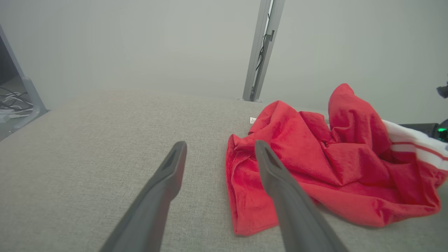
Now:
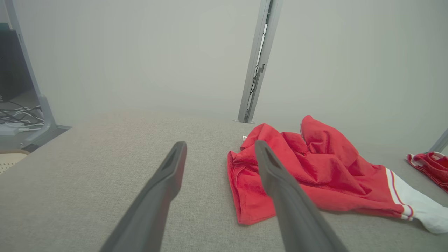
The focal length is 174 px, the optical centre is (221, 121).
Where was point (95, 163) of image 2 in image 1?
[61, 158]
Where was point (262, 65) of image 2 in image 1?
[271, 31]
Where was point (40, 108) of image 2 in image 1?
[27, 92]
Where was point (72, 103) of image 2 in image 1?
[60, 85]
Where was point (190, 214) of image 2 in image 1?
[180, 231]
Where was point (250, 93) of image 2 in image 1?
[257, 68]
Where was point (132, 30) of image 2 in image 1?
out of view
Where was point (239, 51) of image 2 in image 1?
[244, 16]
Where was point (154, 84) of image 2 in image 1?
[146, 60]
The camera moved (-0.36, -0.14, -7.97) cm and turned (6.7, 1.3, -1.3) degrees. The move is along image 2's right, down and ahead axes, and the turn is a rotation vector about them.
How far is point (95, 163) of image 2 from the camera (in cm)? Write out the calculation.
In image 1: (61, 158)
Lens distortion: too large to triangulate
Depth ≈ 29.1 cm
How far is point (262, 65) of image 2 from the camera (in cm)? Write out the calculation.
In image 1: (271, 31)
Lens distortion: small
With the camera's turn undone = (271, 31) rotated by (-6.7, -1.3, 1.3) degrees = (266, 57)
Disparity in y = 57 − 65 = -8 px, too small to triangulate
Depth ≈ 70.3 cm
